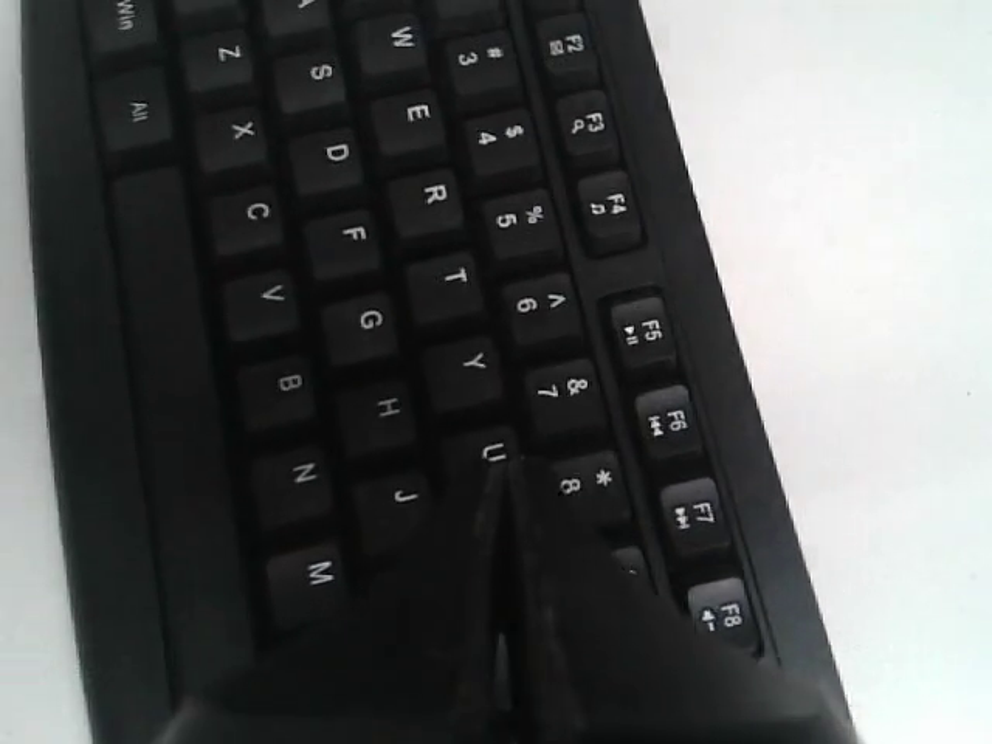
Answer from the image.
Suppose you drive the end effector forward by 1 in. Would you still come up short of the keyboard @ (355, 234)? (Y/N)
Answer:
Y
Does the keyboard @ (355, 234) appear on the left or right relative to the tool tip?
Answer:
Left, no doubt.
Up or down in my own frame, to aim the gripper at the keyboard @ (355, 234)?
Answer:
It's up.
